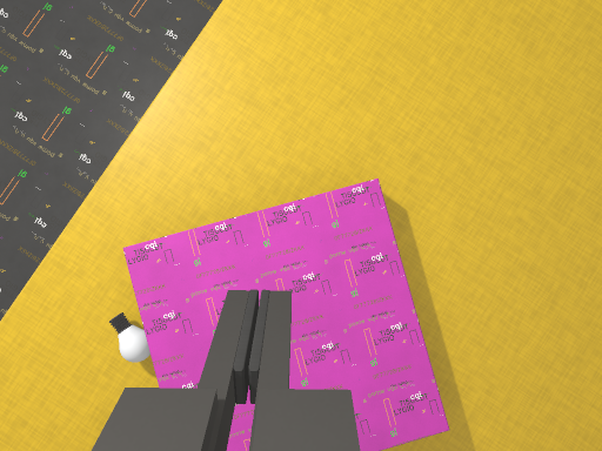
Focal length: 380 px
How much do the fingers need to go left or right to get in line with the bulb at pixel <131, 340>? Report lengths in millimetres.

110 to the left

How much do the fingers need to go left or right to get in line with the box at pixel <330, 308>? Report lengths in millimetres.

33 to the right

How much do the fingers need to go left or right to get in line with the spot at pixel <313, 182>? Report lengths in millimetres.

21 to the right

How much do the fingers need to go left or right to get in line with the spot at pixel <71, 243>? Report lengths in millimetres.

167 to the left

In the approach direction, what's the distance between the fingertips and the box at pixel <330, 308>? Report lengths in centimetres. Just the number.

13.9

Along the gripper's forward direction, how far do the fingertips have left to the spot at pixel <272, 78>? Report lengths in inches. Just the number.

9.4

